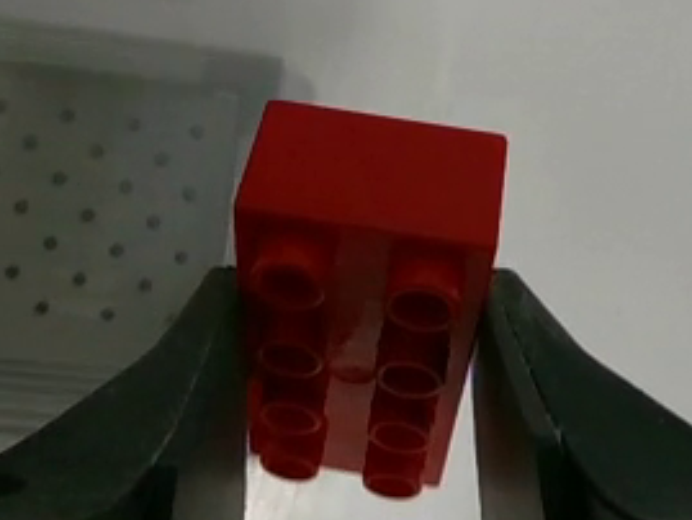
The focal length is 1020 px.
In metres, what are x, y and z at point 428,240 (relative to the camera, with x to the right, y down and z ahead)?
(0.010, -0.002, 0.121)

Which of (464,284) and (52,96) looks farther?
(52,96)

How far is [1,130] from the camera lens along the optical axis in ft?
0.87

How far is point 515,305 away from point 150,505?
0.07 m

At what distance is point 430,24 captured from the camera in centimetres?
28.5

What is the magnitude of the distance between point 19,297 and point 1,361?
2.0 cm

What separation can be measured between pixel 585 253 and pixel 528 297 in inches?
6.73

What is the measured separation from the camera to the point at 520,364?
0.361ft

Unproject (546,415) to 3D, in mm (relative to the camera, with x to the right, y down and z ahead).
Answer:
(19, 14, 95)

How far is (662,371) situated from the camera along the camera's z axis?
309 millimetres

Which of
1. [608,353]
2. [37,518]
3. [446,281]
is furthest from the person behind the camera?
[608,353]

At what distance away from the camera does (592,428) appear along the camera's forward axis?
91 millimetres

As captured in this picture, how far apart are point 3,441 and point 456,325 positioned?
9.4cm

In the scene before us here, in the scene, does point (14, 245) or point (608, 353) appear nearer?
point (14, 245)

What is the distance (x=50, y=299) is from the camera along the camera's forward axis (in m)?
0.27

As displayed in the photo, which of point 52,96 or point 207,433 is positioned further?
point 52,96

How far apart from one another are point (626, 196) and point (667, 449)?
225mm

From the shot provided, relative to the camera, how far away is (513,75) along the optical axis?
29.1 centimetres

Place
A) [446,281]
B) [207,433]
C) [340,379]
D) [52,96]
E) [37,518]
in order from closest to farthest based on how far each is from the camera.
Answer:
[37,518]
[207,433]
[446,281]
[340,379]
[52,96]

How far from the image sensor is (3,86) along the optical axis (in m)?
0.27

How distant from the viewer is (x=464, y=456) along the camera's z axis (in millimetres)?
300

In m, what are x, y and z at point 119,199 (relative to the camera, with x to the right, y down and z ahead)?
(-0.061, -0.017, 0.274)
